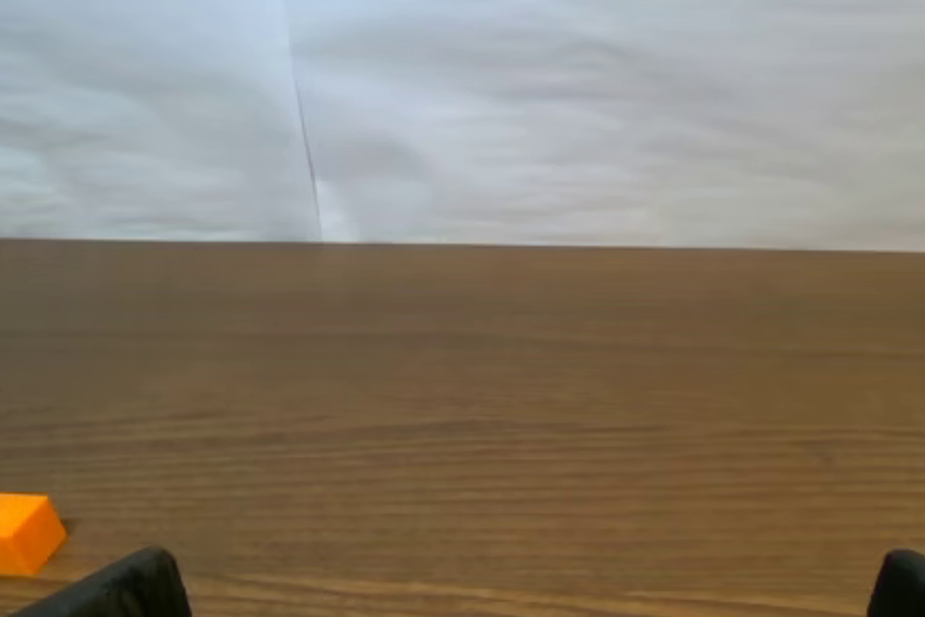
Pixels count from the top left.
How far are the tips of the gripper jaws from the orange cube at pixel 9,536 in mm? It's 316 millimetres.
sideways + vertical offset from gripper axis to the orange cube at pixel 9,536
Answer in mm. It's 234 millimetres to the left and 139 millimetres down in the gripper's frame.
